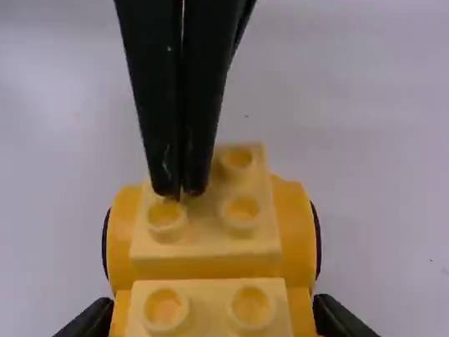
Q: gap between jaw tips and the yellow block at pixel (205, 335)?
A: The yellow block at pixel (205, 335) is 33 mm away.
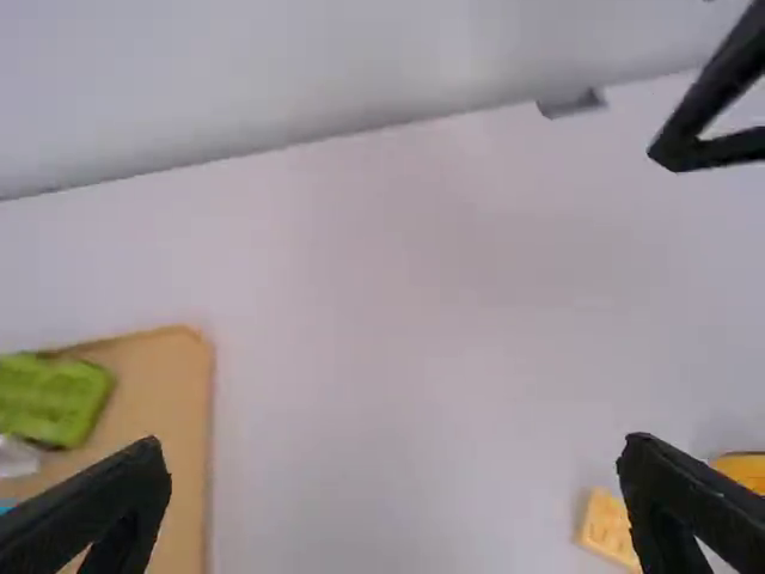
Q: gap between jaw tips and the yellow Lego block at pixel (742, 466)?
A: The yellow Lego block at pixel (742, 466) is 274 mm away.
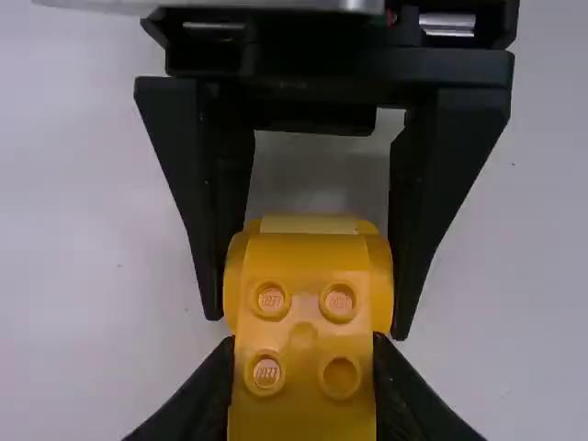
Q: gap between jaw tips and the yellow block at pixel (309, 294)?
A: The yellow block at pixel (309, 294) is 20 mm away.
